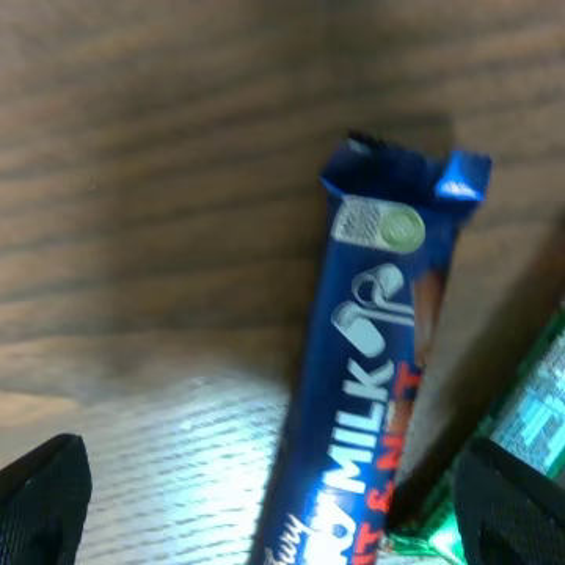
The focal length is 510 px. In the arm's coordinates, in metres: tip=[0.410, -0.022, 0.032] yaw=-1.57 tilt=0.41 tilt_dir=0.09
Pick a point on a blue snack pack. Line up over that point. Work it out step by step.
Blue snack pack: pixel (405, 196)
Where the gripper would land: (269, 399)
Error right in the image ≈ 0.031 m
Error up in the image ≈ 0.052 m
Image right, in the arm's axes = (cos(yaw), sin(yaw)) = (cos(-1.57), sin(-1.57)) = (0.001, -1.000)
Image up, in the arm's axes = (-sin(yaw), cos(yaw)) = (1.000, 0.001)
Move = error right × image right + error up × image up = 0.031 × (0.001, -1.000) + 0.052 × (1.000, 0.001) = (0.052, -0.031) m
New position = tip + move = (0.410, -0.022) + (0.052, -0.031) = (0.462, -0.053) m
Length of the move = √(0.052² + (-0.031)²) = 0.061 m
Lined up already (within 0.02 m)? 0.061 ≥ 0.02, so no
